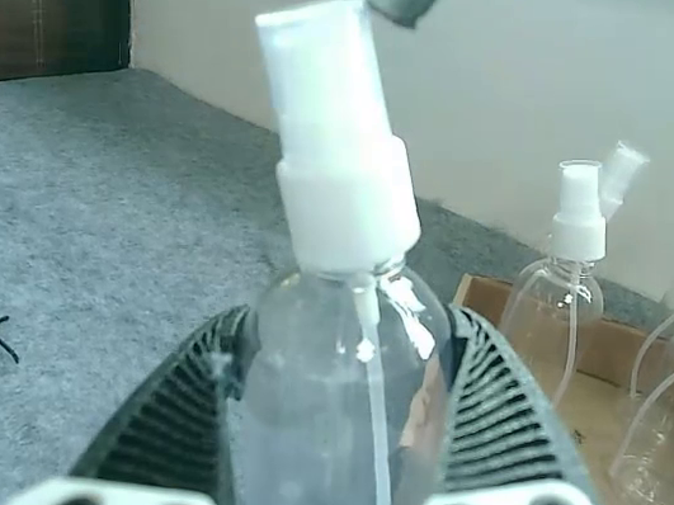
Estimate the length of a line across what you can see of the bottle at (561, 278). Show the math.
Actual size ≈ 3.4 cm
Edge pixels: (529, 266), (601, 294)
Apparent size = √((601 − 529)² + (294 − 266)²) = 77 px
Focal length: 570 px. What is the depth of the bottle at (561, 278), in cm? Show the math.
Depth = focal length × actual size / apparent size = 570 × 3.4 / 77 = 25.2 cm
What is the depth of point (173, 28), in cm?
67.3
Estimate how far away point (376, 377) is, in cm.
10.5
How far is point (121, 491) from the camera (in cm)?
7.3
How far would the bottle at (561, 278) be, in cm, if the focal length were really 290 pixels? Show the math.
Depth = focal length × actual size / apparent size = 290 × 3.4 / 77 = 12.8 cm
